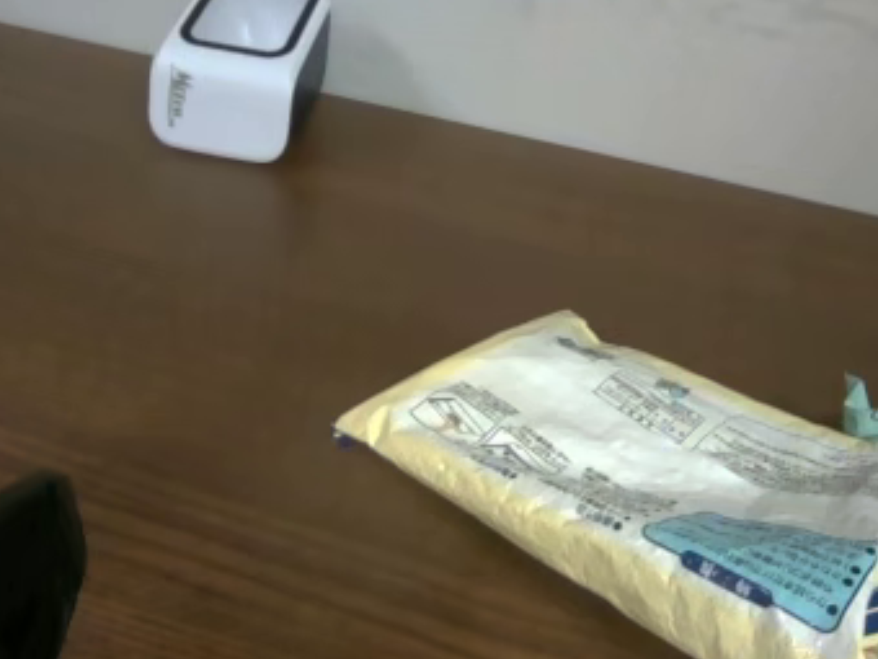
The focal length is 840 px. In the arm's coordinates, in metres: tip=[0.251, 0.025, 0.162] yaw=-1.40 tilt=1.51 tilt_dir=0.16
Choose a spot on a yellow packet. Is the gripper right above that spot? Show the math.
Yellow packet: pixel (677, 487)
Going straight down, the gripper lands: below the picture
Error right in the picture ~ 0.086 m
Error up in the picture ~ 0.144 m
Picture right, in the arm's axes = (cos(yaw), sin(yaw)) = (cos(-1.40), sin(-1.40)) = (0.170, -0.985)
Picture up, in the arm's axes = (-sin(yaw), cos(yaw)) = (0.985, 0.170)
Move = error right * picture right + error up * picture up = 0.086 * (0.170, -0.985) + 0.144 * (0.985, 0.170) = (0.156, -0.060) m
Goal = tip + move = (0.251, 0.025) + (0.156, -0.060) = (0.407, -0.035) m
Length of the move = sqrt(0.156**2 + (-0.060)**2) = 0.167 m
Lined up (within 0.02 m)? 0.167 >= 0.02, so no
